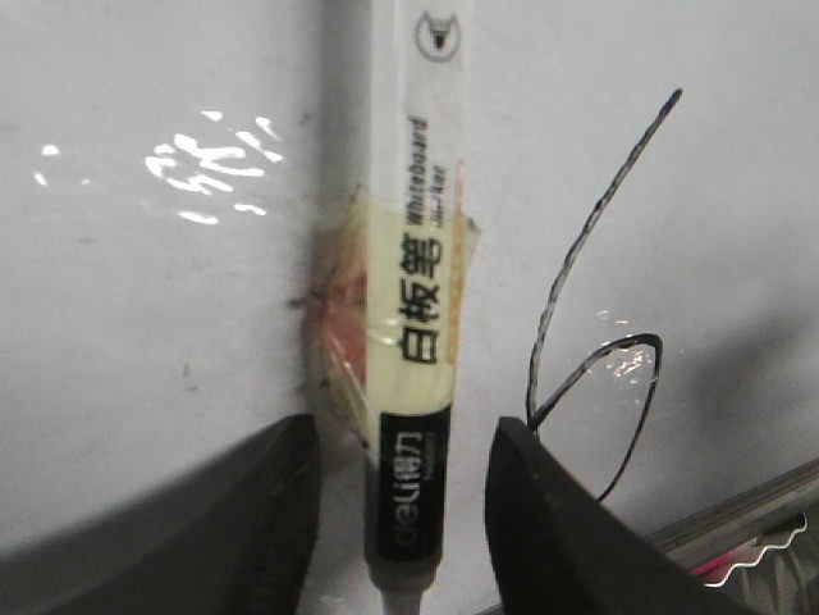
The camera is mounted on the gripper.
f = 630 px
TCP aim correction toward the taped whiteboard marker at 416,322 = 0 cm right, 3 cm up
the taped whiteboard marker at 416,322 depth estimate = 10 cm
